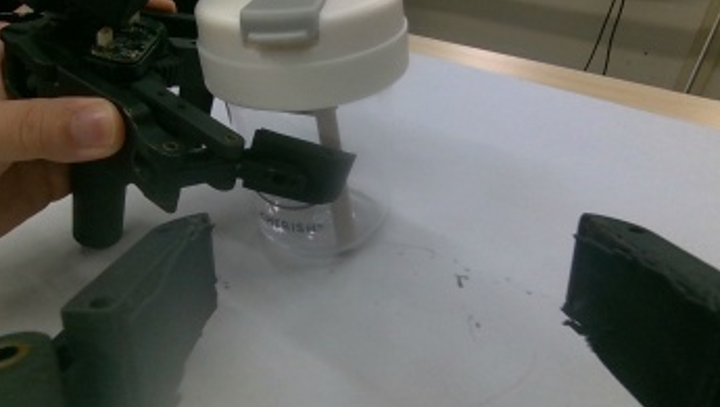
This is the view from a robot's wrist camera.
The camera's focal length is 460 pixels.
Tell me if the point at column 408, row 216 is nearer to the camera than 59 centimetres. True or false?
True.
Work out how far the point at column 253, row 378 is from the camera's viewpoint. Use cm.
17.1 centimetres.
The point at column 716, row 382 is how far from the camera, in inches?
2.7 inches.
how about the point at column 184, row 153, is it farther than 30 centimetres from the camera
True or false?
False.
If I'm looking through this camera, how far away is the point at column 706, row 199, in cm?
25.3 centimetres.
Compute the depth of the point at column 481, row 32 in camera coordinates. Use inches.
58.0 inches.
